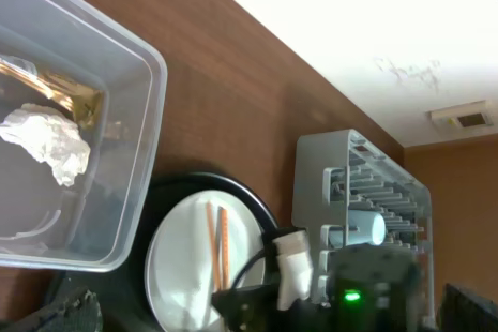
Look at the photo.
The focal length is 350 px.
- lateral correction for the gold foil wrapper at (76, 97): left
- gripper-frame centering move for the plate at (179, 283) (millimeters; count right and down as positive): [-109, 218]
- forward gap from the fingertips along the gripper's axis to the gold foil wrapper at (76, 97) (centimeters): 24.1
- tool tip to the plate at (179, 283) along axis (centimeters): 24.5
